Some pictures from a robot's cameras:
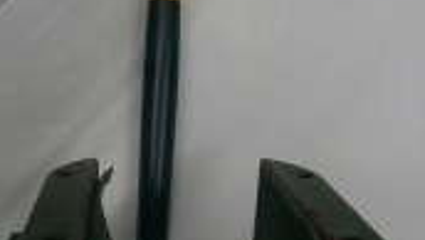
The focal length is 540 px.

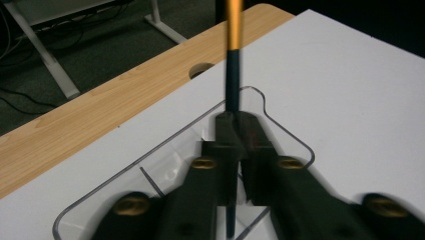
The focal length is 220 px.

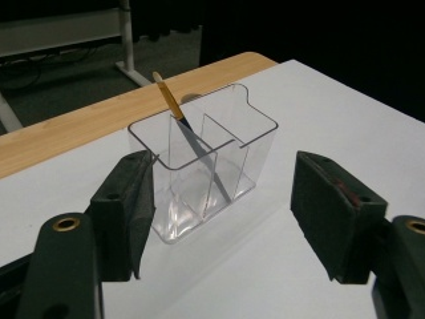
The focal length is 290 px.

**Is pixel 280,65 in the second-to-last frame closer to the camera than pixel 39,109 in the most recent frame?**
Yes

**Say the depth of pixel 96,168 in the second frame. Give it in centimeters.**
21.6 centimeters

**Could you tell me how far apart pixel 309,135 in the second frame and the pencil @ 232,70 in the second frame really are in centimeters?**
18.0 centimeters

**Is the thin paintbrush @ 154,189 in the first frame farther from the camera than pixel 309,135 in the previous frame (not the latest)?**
No

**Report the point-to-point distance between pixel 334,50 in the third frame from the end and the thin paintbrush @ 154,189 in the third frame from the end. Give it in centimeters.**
5.4 centimeters

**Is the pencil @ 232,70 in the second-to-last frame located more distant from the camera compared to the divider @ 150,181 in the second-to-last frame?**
No

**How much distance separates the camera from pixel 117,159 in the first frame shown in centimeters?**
12.4 centimeters

